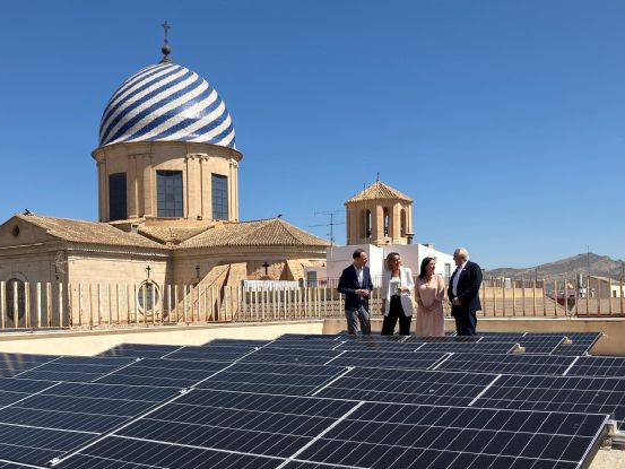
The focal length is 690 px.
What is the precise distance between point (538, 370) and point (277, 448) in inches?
116

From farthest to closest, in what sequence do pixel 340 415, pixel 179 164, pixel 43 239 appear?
pixel 179 164 > pixel 43 239 > pixel 340 415

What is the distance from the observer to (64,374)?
6658mm

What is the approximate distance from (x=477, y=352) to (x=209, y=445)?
370 centimetres

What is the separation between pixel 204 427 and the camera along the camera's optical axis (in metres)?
4.24

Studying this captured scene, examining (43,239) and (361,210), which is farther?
(361,210)

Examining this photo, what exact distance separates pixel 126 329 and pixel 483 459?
34.6 feet

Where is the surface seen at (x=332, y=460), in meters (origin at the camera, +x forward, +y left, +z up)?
(3.45, -0.10, -1.13)

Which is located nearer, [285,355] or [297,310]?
[285,355]

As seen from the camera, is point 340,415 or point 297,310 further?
point 297,310

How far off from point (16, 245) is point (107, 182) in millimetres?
9639

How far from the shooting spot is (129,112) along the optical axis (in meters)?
42.6

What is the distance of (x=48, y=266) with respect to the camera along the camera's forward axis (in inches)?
1298

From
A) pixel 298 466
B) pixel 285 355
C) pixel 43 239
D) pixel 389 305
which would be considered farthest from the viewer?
pixel 43 239

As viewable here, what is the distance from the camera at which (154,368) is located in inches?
255

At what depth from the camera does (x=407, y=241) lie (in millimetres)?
43535

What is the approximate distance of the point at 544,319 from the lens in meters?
13.9

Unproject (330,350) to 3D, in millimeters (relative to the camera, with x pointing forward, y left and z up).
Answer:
(7154, -187, -1203)

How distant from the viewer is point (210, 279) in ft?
115

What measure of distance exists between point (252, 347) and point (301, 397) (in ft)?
9.61

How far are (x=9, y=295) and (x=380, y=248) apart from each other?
18423 millimetres

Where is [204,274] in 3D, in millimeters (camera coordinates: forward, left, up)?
(37873, 5943, -2167)

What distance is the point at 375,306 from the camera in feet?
59.2
